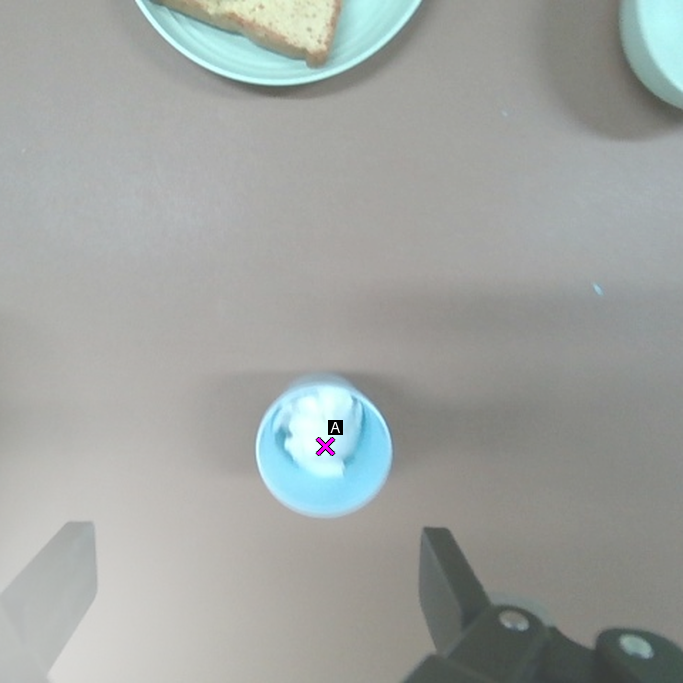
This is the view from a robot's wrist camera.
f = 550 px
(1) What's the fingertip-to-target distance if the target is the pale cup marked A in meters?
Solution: 0.190
